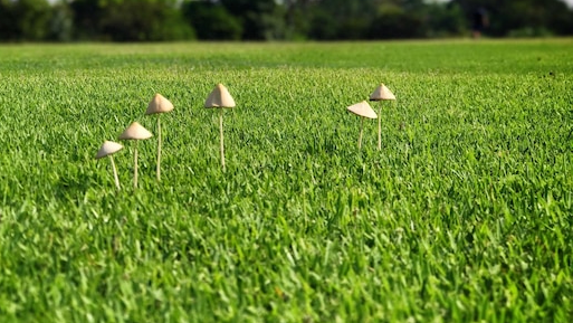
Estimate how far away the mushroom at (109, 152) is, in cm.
334.4
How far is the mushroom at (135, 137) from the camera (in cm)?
332.4
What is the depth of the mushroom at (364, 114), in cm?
426.6
